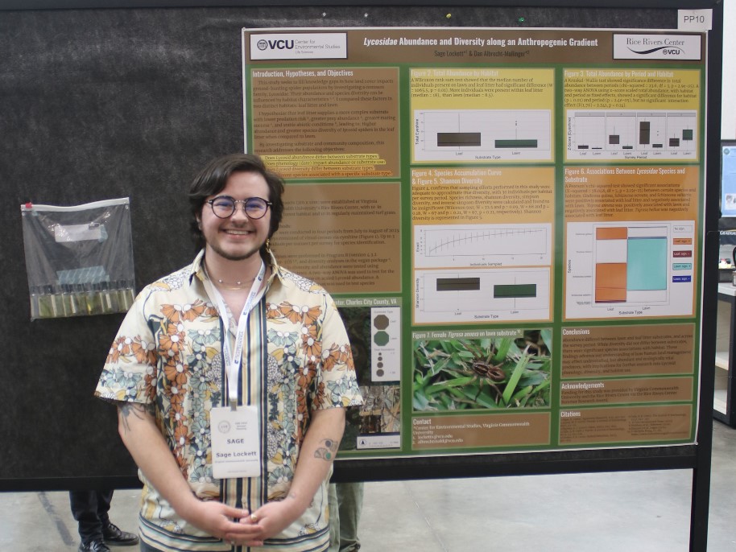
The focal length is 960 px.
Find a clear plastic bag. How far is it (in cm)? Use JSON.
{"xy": [78, 258], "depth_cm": 239.2}
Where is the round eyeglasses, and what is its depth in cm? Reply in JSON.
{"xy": [230, 204], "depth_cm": 203.1}
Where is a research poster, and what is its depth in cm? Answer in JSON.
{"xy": [497, 227], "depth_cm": 242.3}
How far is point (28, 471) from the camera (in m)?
2.432
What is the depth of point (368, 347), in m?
2.436
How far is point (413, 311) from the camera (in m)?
2.430
